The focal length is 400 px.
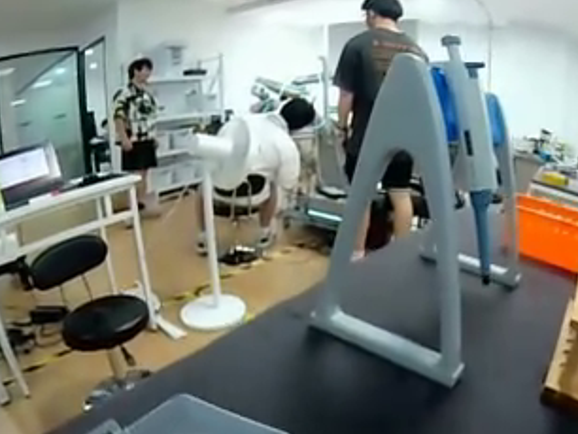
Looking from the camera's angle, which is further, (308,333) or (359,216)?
(308,333)

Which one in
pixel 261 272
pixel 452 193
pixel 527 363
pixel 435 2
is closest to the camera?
pixel 452 193

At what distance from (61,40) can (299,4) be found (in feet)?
10.568

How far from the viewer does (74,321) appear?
1.184 meters

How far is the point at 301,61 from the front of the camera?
627.2cm

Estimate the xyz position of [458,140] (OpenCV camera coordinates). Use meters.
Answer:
(0.148, -0.076, 0.336)

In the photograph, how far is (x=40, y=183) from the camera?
5.166ft

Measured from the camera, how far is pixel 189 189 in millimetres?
4721

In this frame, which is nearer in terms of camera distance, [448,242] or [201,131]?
[448,242]

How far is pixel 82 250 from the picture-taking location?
4.265 ft

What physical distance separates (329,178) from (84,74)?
13.536 ft

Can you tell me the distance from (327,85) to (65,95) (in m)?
3.876

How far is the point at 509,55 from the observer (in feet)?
14.859

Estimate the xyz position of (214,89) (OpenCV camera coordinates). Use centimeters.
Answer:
(-95.1, -172.8, 507.9)

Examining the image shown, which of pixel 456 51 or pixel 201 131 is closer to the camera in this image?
pixel 456 51

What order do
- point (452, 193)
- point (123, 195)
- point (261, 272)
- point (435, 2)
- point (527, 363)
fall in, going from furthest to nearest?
1. point (435, 2)
2. point (123, 195)
3. point (261, 272)
4. point (527, 363)
5. point (452, 193)

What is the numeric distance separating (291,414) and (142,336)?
168.6 centimetres

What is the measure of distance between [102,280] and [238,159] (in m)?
1.443

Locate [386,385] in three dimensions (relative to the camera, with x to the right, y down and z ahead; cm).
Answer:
(8.5, 14.3, 31.6)

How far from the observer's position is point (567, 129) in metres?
4.176

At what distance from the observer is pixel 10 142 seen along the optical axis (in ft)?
14.578

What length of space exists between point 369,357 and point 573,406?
0.207 m

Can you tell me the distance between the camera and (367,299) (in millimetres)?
474
